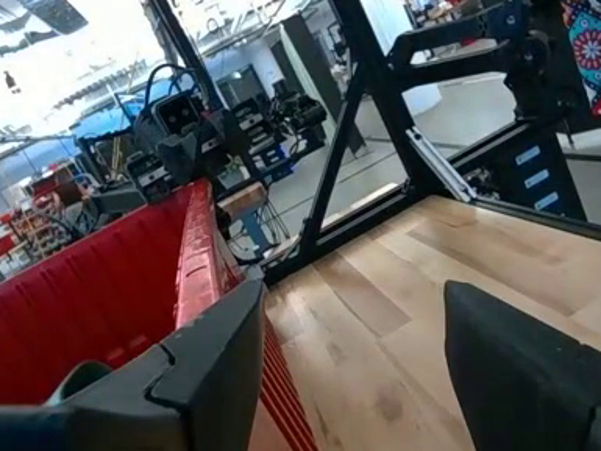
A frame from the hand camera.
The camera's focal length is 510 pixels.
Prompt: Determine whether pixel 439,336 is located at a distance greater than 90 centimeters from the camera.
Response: Nope.

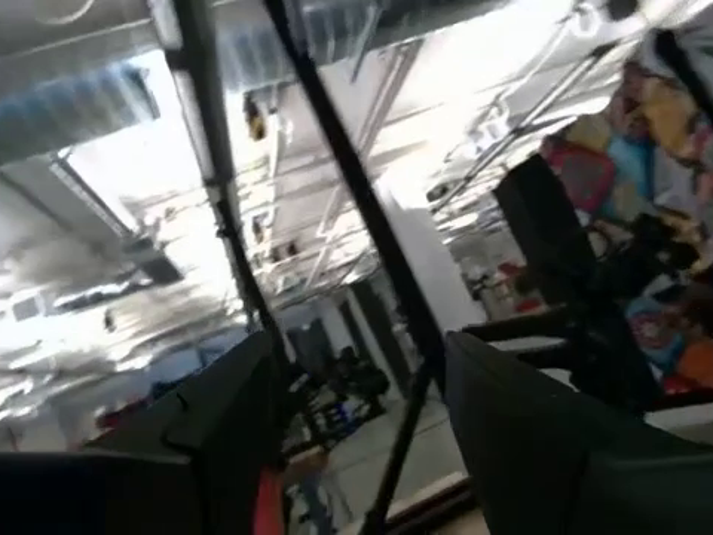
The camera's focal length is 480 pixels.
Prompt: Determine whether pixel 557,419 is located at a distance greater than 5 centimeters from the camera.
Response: Yep.

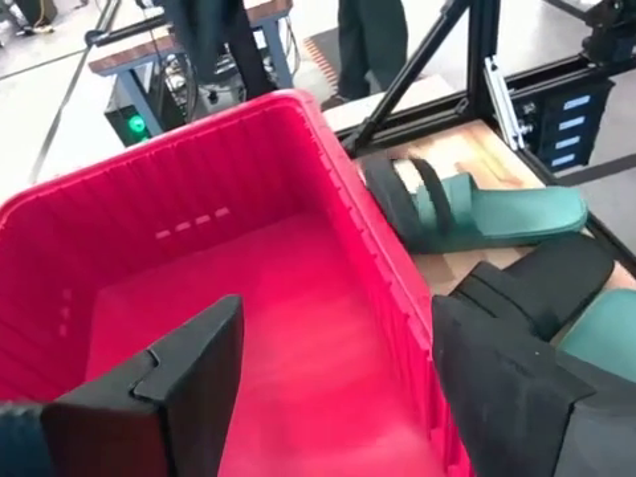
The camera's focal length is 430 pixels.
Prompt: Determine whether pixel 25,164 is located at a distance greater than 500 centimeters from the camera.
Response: Nope.

